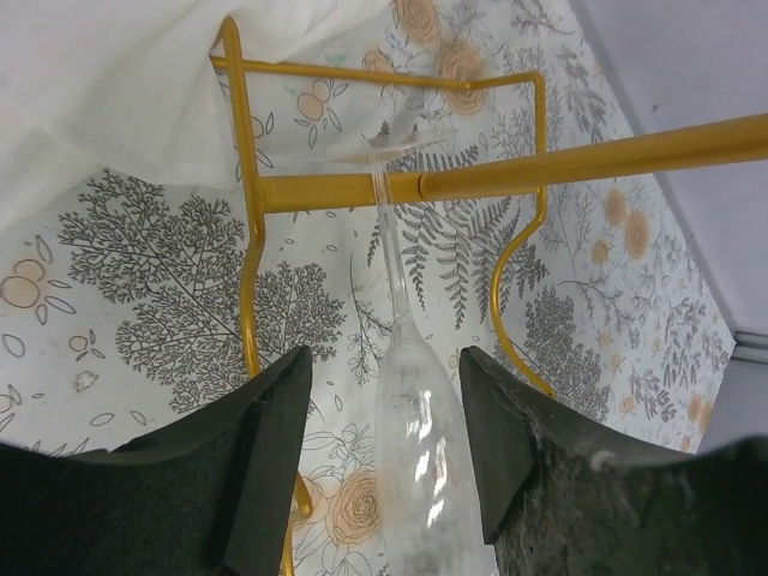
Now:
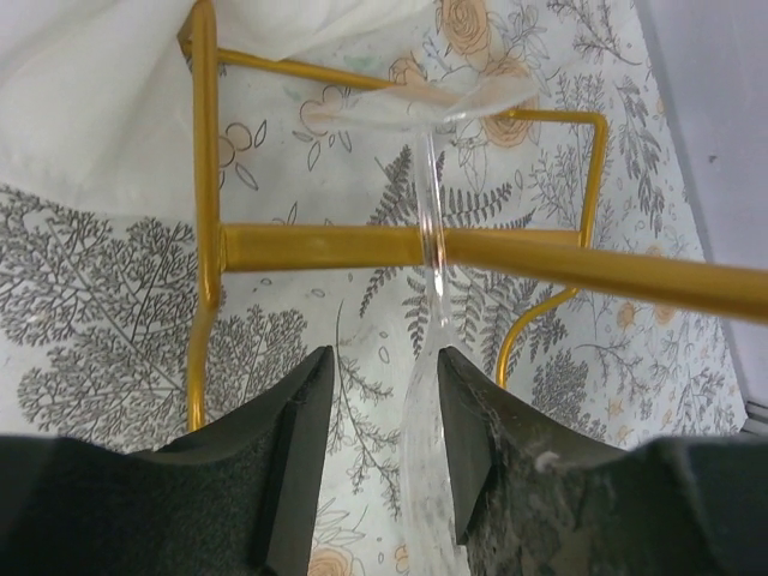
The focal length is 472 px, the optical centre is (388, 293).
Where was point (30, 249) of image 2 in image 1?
[113, 227]
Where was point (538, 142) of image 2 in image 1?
[494, 108]
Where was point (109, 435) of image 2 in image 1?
[185, 373]
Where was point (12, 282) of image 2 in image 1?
[103, 254]
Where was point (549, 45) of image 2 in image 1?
[490, 26]
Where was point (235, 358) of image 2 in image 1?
[273, 306]
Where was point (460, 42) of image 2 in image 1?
[415, 33]
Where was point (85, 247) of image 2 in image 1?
[151, 223]
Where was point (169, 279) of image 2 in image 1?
[215, 244]
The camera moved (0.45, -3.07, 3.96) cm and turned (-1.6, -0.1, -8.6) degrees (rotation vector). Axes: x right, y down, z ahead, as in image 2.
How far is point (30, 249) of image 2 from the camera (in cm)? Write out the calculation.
Same point in image 1: (113, 227)
Lens distortion: small
With the camera's turn undone = (113, 227) rotated by (1.6, 0.1, 8.6) degrees = (127, 173)
Shift in x = 127 - 30 = 97 px
Pixels from centre = 127 - 388 = -261 px
Depth = (focal length * move right - pixels from centre * move ahead) / shift = (472 * 0.45 - (-261) * 3.96) / 97 = (212.4 - (-1033.56)) / 97 = 1245.96 / 97 = 12.8 cm
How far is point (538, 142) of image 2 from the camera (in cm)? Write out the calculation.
Same point in image 1: (494, 108)
Lens distortion: small
With the camera's turn undone = (494, 108) rotated by (1.6, 0.1, 8.6) degrees = (524, 111)
Shift in y = 111 - 142 = -31 px
Pixels from centre = 111 - 293 = -182 px
Depth = (focal length * move down - pixels from centre * move ahead) / shift = (472 * (-3.07) - (-182) * 3.96) / (-31) = (-1449.04 - (-720.72)) / (-31) = -728.32 / (-31) = 23.5 cm
